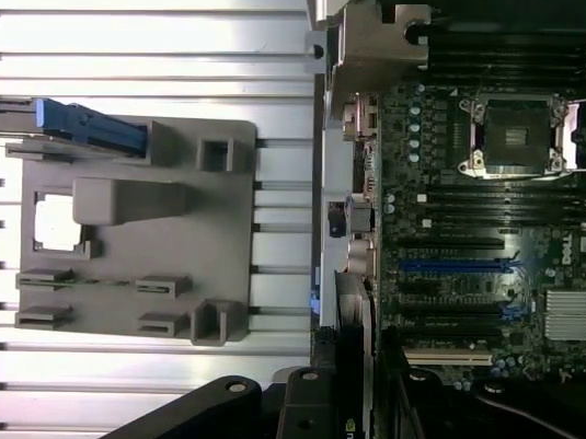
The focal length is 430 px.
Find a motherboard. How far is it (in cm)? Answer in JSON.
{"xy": [521, 153], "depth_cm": 38.1}
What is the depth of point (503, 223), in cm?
38.4
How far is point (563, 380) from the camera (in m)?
0.385
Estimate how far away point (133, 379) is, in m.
0.415
